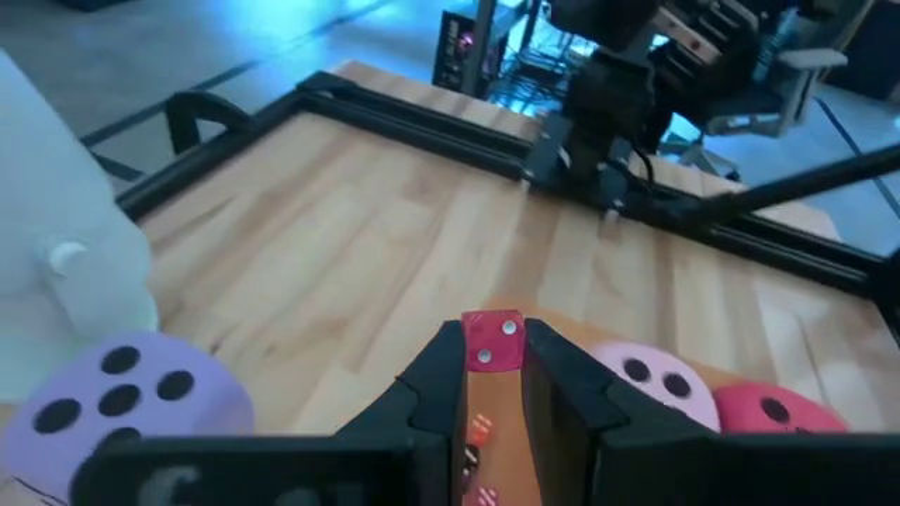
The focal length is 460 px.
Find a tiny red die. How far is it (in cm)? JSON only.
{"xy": [492, 328], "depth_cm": 10.5}
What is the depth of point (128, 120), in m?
1.966
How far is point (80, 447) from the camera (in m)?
0.195
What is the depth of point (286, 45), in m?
2.798
